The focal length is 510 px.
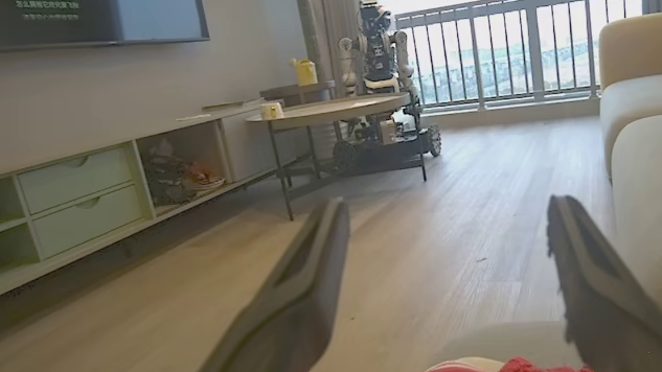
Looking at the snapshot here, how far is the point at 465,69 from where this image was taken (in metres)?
3.695

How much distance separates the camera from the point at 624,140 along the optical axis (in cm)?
129.9

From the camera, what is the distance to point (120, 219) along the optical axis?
217.4 centimetres

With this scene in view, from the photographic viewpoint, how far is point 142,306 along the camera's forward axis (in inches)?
72.41

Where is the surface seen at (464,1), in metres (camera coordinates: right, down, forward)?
(0.954, -1.348, 3.536)

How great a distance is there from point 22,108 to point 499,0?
2.832 meters

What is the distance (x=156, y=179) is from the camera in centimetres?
247.4

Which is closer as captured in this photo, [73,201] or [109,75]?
[73,201]

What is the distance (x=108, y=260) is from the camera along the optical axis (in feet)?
7.875

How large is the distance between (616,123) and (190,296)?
1531mm

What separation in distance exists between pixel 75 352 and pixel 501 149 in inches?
83.70

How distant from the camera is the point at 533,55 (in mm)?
3412

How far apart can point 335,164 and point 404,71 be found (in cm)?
67.9

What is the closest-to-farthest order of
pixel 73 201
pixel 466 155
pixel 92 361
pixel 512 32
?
pixel 92 361
pixel 73 201
pixel 466 155
pixel 512 32

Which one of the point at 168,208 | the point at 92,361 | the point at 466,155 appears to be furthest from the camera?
the point at 466,155

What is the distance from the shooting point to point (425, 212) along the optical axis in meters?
2.076

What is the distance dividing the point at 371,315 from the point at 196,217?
1.608 meters

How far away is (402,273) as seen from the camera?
159.6 centimetres

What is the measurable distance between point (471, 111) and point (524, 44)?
2.084 ft

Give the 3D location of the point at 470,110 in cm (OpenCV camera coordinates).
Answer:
(103.2, -56.7, 373.0)

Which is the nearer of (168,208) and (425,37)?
(168,208)

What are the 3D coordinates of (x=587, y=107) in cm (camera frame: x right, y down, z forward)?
(176.2, -53.7, 327.6)

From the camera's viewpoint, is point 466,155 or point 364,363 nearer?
point 364,363
